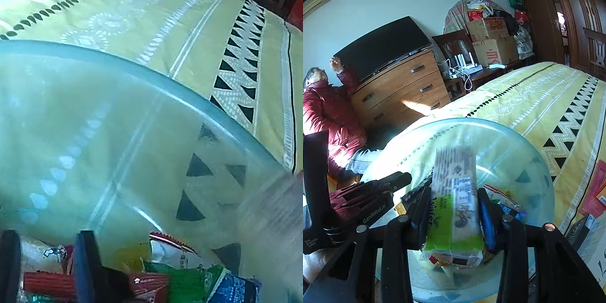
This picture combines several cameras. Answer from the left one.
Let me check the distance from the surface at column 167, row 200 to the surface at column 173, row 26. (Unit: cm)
44.3 cm
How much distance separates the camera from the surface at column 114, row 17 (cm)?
60.6 cm
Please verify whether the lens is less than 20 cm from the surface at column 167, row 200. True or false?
false
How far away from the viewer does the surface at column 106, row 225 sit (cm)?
30.7 cm
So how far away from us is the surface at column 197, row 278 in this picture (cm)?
21.7 cm
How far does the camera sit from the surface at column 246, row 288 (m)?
0.228 m
